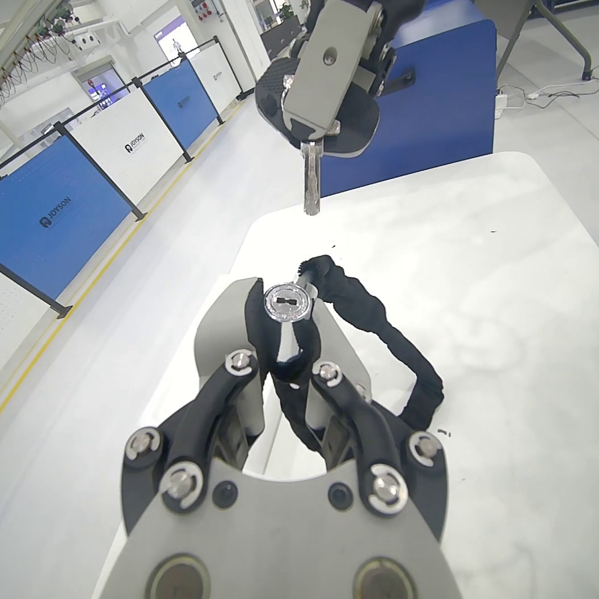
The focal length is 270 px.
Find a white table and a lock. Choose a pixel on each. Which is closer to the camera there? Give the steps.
White table: pixel (504, 273), depth ≈ 34.5 cm
Lock: pixel (286, 301), depth ≈ 10.6 cm
Compare the depths: 10.6 < 34.5
Closer: lock
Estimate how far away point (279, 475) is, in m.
0.30
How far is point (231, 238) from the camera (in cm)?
198.8
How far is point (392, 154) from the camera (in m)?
0.59
